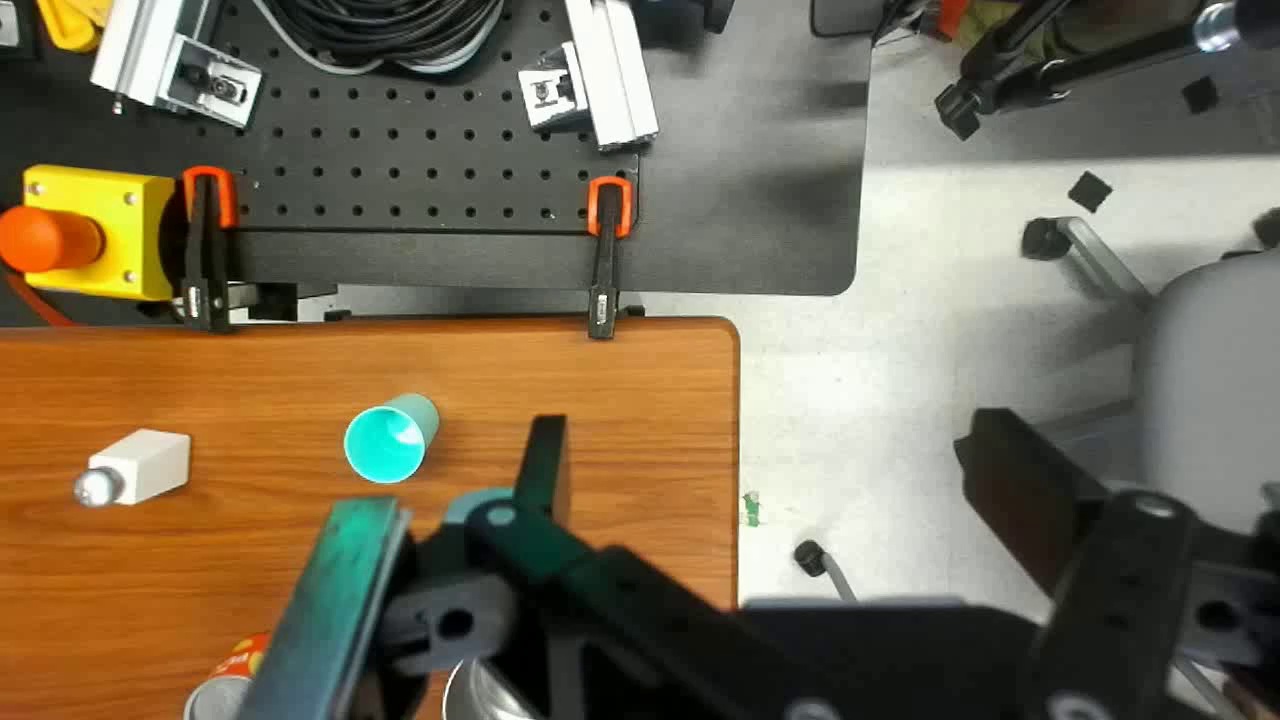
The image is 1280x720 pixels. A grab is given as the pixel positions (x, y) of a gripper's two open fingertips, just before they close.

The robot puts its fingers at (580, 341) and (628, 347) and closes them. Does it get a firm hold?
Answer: No

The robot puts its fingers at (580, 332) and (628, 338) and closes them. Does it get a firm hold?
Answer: No

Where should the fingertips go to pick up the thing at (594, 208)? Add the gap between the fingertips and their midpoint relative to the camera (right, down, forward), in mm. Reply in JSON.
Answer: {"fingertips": [[581, 260], [630, 261]], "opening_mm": 33, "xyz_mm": [-26, -70, 502]}

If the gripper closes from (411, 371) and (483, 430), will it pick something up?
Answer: No

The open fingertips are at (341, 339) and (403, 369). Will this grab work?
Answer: No

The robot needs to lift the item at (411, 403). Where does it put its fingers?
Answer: [[403, 428], [439, 399]]

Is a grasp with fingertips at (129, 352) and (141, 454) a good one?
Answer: No

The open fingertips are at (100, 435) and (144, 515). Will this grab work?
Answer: Yes

